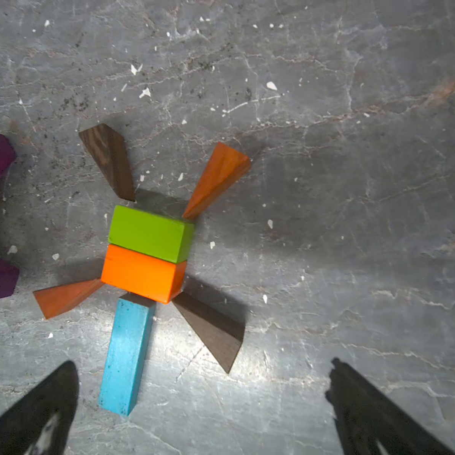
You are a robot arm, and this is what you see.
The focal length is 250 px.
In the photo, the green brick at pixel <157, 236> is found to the left of the gripper.
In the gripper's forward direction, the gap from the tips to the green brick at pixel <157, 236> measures 0.11 metres.
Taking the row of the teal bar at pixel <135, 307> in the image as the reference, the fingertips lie below it.
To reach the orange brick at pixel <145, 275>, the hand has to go left.
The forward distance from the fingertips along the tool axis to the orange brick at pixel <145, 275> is 0.10 metres.
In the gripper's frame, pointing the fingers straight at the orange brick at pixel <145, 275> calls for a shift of 0.05 metres left and 0.03 metres down.
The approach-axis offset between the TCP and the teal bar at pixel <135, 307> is 0.10 metres.
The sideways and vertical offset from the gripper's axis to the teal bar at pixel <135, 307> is 0.06 metres left and 0.06 metres down.
